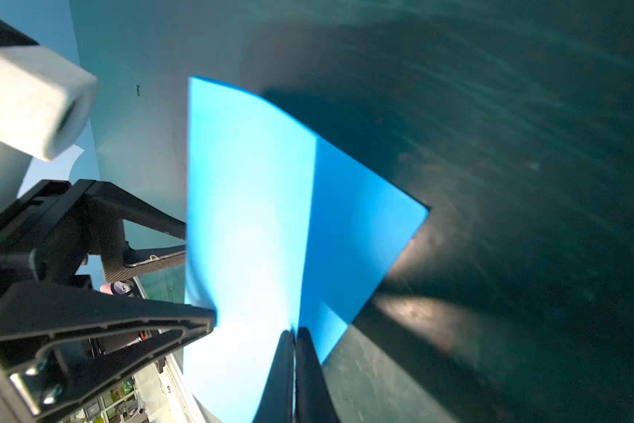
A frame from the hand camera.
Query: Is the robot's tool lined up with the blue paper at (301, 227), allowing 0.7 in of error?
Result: No
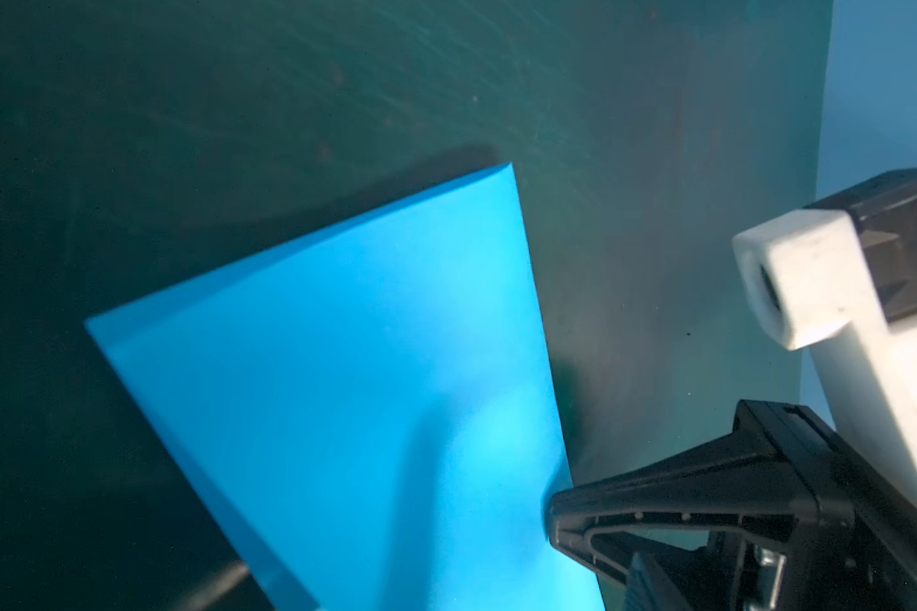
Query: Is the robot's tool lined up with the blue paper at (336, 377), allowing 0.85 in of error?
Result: No
